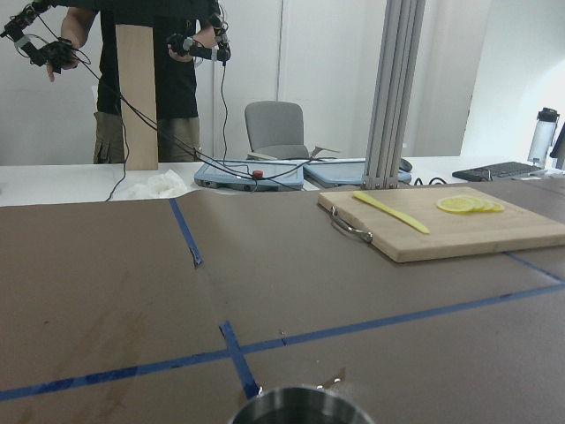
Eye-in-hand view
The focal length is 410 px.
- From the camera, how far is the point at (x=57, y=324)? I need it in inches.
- ~13.7 in
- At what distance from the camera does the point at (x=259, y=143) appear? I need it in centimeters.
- ~228.6 cm
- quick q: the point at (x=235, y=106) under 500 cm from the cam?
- yes
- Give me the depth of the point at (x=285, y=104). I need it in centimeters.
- ~233.9 cm
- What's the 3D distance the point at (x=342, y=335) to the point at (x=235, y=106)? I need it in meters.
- ~2.397 m
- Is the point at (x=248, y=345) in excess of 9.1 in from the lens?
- yes
